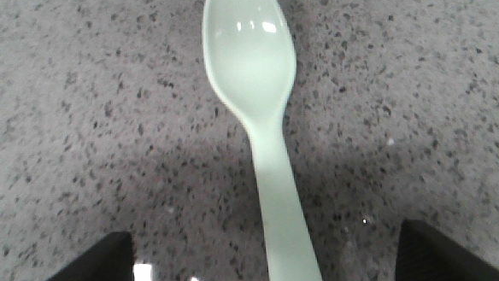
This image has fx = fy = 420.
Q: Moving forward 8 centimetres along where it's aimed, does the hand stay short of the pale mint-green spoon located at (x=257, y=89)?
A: nope
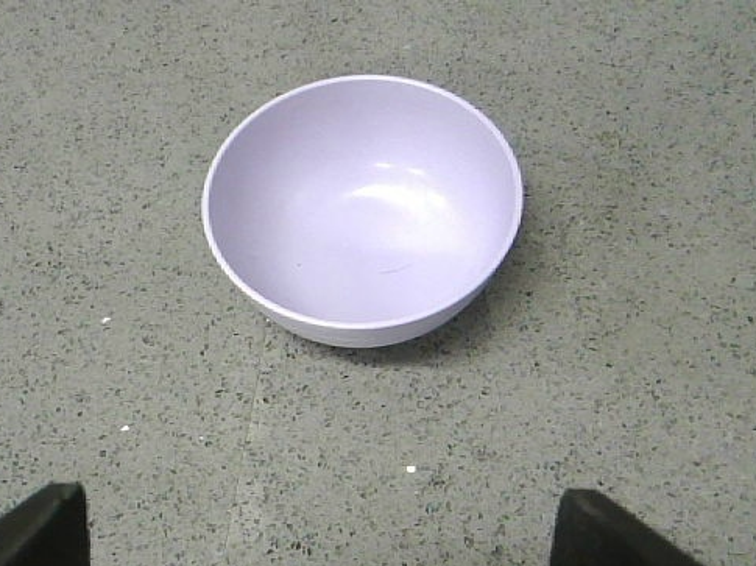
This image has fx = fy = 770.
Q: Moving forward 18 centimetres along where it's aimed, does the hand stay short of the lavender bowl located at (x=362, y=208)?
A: yep
